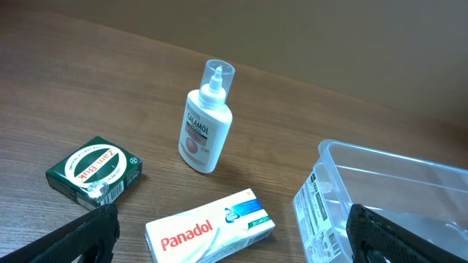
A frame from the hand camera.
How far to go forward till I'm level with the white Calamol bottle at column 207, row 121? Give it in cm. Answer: 16.1 cm
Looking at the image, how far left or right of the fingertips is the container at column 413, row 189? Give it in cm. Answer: Right 22.9 cm
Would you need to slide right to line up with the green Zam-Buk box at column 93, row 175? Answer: No
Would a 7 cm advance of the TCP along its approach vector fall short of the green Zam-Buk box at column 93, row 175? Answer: Yes
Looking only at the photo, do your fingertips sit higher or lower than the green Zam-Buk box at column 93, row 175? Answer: Lower
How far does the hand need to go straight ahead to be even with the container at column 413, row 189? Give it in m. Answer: 0.169 m
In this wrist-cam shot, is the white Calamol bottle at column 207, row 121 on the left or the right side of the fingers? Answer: Left
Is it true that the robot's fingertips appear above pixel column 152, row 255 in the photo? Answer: Yes
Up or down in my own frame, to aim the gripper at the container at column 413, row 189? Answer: Down
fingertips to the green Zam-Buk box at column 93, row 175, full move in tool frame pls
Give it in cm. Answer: Left 13.9 cm, then down 6.8 cm, then forward 11.8 cm
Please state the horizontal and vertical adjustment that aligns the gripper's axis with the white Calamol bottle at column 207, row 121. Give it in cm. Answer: Left 3.0 cm, then down 2.9 cm
